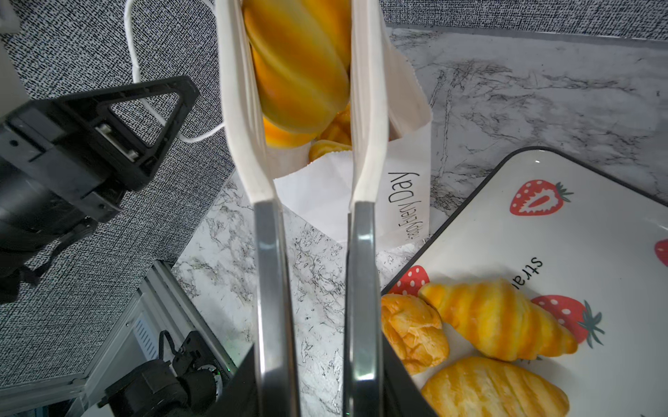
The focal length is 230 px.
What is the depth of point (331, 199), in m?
0.18
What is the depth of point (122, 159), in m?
0.16
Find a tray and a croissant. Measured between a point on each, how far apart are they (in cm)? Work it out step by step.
Tray: at (578, 248), depth ~ 28.1 cm
Croissant: at (504, 325), depth ~ 24.8 cm
Gap across the image ~ 13.4 cm
Depth gap = 28.1 - 24.8 = 3.3 cm
Distance = sqrt(gap across the image**2 + depth gap**2) = sqrt(13.4**2 + 3.3**2) = 13.8 cm
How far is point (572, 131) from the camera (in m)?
0.33
